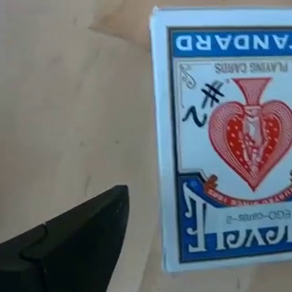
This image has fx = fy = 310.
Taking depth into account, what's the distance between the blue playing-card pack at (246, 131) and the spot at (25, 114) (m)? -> 0.08 meters.
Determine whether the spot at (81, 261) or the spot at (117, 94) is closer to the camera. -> The spot at (81, 261).
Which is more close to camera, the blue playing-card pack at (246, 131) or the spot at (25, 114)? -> The blue playing-card pack at (246, 131).
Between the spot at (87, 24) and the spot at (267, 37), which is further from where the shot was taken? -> The spot at (87, 24).
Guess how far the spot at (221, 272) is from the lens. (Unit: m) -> 0.13 meters.
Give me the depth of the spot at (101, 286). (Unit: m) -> 0.09 meters.
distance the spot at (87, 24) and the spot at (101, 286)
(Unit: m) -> 0.09 meters.
